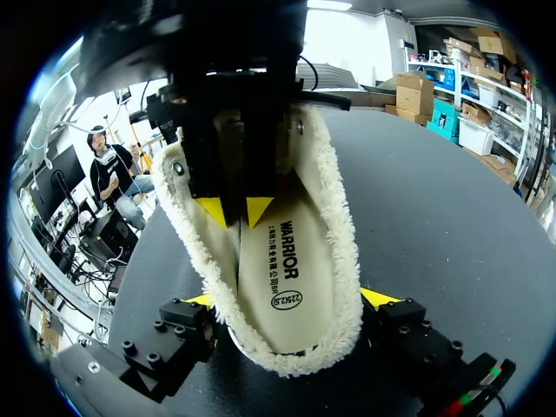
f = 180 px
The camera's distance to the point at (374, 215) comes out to 16 centimeters.
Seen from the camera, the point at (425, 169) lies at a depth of 22 centimeters.
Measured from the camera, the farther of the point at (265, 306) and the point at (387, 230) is the point at (387, 230).
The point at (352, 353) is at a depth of 8 centimeters.
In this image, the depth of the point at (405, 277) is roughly 11 centimeters.
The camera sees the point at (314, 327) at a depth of 7 centimeters.
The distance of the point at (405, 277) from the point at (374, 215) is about 7 centimeters.
